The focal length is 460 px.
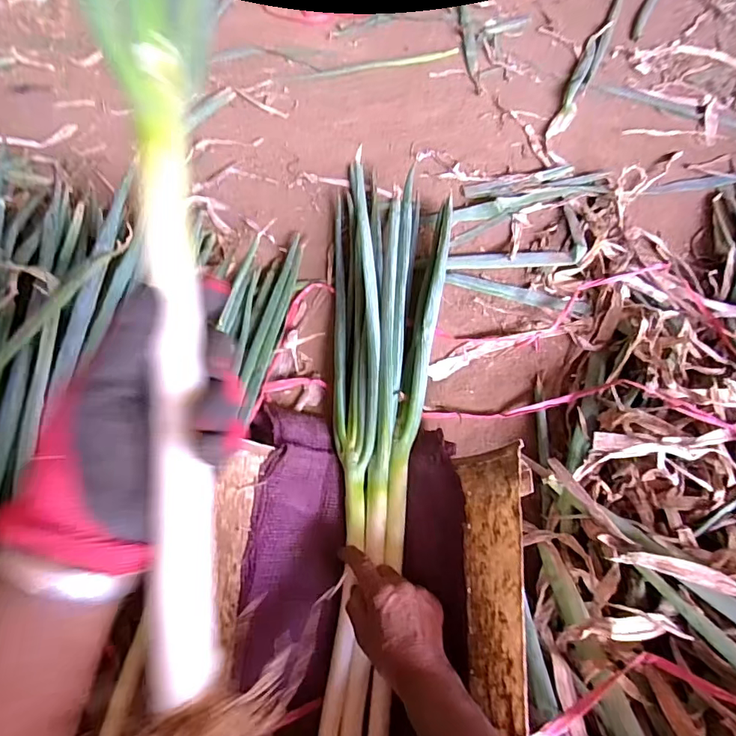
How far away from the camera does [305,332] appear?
68.1 cm

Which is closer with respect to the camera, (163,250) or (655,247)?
(163,250)

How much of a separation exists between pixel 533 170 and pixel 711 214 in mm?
349

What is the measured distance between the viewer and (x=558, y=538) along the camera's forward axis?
50.9 cm

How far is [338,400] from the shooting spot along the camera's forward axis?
61.1 centimetres

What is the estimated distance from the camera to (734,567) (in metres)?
0.468

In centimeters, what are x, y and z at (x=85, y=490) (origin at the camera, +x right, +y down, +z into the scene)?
(-12.3, 5.3, 19.9)

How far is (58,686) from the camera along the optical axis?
0.619 feet

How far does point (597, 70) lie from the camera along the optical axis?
1.070m

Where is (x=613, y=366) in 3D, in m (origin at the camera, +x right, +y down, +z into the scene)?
(0.359, -0.002, 0.670)

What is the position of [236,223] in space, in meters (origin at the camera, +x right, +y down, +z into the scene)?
(-0.222, -0.243, 0.766)

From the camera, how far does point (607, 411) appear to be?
60.6cm

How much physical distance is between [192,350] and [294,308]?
0.477 m

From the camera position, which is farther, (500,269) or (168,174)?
(500,269)

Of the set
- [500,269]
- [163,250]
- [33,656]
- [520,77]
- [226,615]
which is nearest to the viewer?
[33,656]

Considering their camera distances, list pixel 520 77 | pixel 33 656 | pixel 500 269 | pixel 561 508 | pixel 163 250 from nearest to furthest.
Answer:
pixel 33 656
pixel 163 250
pixel 561 508
pixel 500 269
pixel 520 77

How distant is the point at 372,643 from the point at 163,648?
0.281 metres

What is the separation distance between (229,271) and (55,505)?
0.545m

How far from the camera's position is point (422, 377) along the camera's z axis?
0.588m

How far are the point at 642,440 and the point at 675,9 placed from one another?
1.401 metres

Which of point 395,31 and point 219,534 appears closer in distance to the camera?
point 219,534

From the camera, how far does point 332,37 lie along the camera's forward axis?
1.069 metres

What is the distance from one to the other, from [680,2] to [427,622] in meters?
1.738
